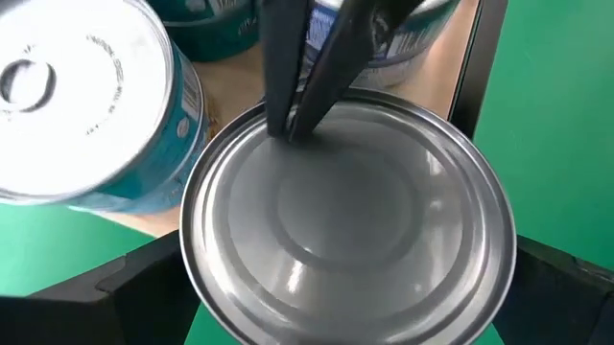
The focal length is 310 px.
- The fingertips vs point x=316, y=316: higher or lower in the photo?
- In the photo, the fingertips appear higher than point x=316, y=316.
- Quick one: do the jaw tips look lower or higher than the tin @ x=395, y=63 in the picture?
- The jaw tips are lower in the picture.
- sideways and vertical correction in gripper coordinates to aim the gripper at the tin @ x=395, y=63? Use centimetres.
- The alignment correction needed for the tin @ x=395, y=63 in the tool frame is 2.9 cm to the right and 5.5 cm up.
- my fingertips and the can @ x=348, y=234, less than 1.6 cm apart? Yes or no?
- No
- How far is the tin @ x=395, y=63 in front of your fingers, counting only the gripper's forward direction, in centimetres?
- The forward offset of the tin @ x=395, y=63 from the gripper's fingertips along the gripper's pointing direction is 5.4 cm.
